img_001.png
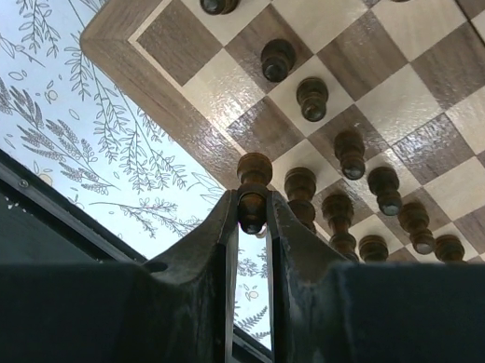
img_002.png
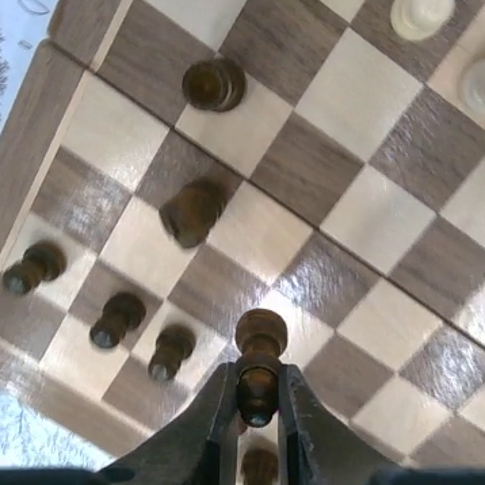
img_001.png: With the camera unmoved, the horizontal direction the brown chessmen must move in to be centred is left.
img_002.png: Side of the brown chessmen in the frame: left.
